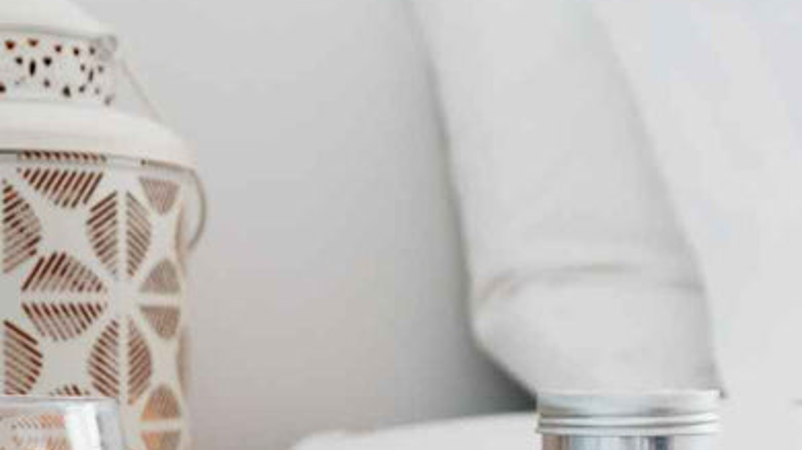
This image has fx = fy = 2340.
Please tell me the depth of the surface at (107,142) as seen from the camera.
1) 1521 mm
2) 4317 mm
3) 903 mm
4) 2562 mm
3
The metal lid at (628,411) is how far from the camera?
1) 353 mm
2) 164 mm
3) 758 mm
3
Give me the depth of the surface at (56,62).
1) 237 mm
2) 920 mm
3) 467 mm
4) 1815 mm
2
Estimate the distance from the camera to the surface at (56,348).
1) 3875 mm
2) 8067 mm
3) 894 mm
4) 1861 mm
3
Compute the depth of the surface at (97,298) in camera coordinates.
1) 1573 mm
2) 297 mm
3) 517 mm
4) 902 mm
4
